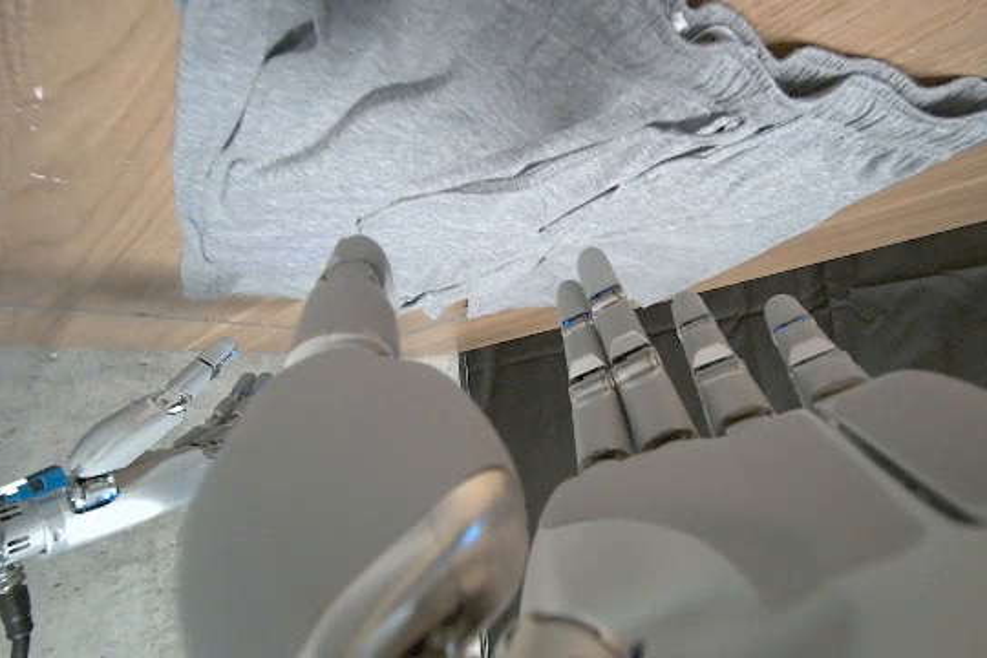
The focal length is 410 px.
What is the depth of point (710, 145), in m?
0.25
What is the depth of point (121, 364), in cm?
66.5
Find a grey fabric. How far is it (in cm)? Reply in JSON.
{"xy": [499, 134], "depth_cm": 24.3}
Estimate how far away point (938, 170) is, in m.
0.35
